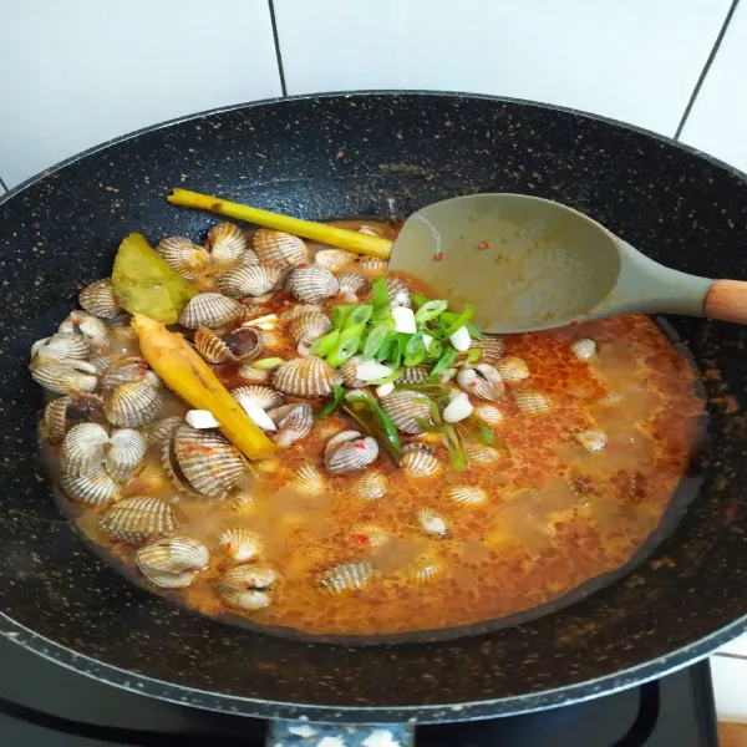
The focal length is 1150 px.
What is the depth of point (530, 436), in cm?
53.4
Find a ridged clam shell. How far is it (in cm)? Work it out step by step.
Pixel: (138, 519)
Edges: (98, 522), (177, 518)
Apparent size = √((177 − 98)² + (522 − 518)²) = 79 px
Physical size ≈ 3.4 cm
Depth = focal length × physical size ÷ apparent size = 1150 × 3.4 ÷ 79 = 49.5 cm
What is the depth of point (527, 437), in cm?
53.3
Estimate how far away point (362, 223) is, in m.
0.638
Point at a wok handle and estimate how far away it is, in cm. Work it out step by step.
Pixel: (339, 733)
Edges: (268, 733), (413, 735)
Apparent size = √((413 − 268)² + (735 − 733)²) = 145 px
Physical size ≈ 5.3 cm
Depth = focal length × physical size ÷ apparent size = 1150 × 5.3 ÷ 145 = 42.0 cm
